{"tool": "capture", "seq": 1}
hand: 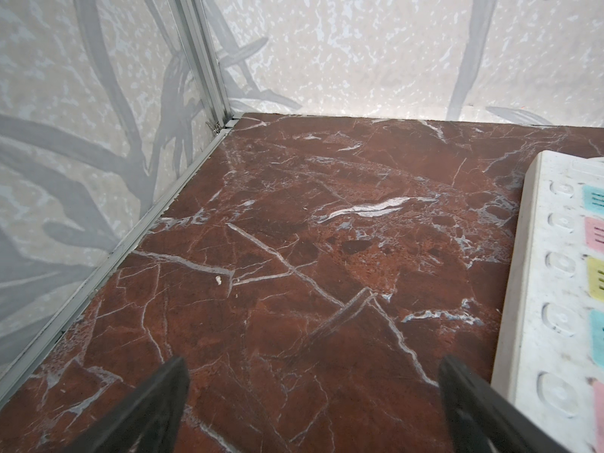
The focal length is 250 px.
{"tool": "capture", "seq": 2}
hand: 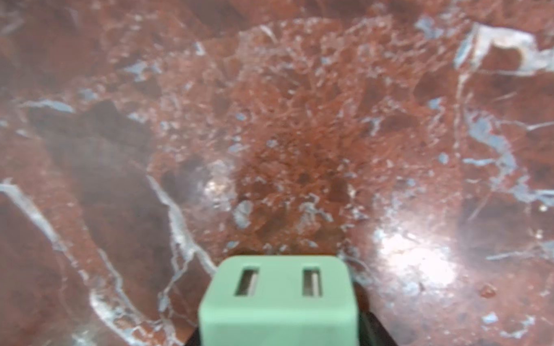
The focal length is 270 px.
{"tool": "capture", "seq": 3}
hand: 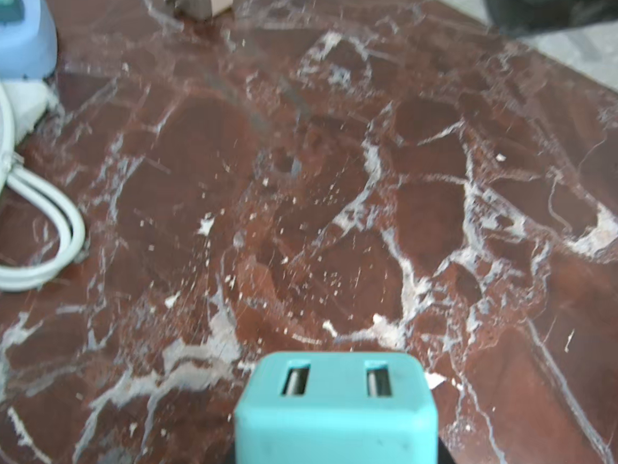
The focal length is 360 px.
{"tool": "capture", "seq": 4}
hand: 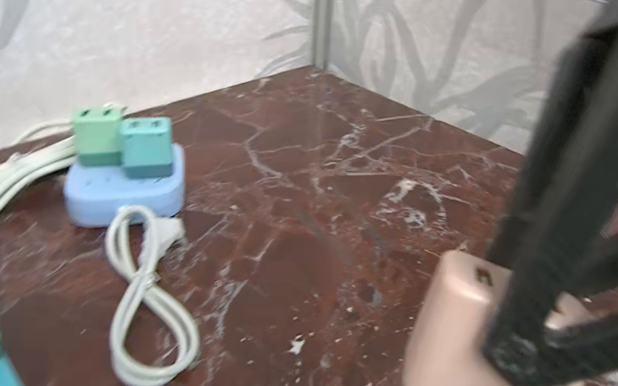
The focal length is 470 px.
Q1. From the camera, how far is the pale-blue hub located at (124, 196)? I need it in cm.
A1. I'd estimate 41.6 cm.

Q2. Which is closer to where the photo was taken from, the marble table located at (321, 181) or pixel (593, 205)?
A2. Pixel (593, 205) is closest.

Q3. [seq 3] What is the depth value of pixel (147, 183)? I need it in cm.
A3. Roughly 25.3 cm from the viewpoint.

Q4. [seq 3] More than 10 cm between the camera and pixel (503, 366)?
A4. Yes

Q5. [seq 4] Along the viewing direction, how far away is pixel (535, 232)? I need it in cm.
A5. It's 10.3 cm away.

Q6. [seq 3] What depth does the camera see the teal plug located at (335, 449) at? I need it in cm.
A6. Its depth is about 6.5 cm.

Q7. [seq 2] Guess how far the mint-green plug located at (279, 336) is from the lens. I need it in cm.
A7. That's 6.6 cm.

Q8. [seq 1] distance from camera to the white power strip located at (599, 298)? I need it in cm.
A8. 14.6 cm, roughly.

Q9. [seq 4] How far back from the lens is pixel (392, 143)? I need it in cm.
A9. It's about 59.1 cm away.

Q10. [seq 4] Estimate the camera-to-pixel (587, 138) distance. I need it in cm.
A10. 9.5 cm from the camera.

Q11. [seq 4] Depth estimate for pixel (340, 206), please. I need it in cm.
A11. About 47.2 cm from the camera.

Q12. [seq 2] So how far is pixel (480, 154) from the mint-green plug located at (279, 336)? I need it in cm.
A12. Straight line: 7.0 cm.

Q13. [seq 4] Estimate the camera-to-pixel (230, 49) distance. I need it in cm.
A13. It's 72.7 cm away.

